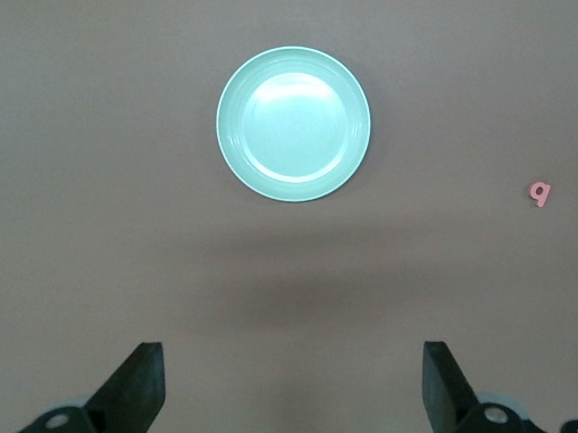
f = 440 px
Which direction along each gripper axis, and how far, to get the fingertips on the green plate at (x=292, y=118)? I need it in centimetres. Count left and down and forward as positive. -> 3.0, -11.3, 43.2
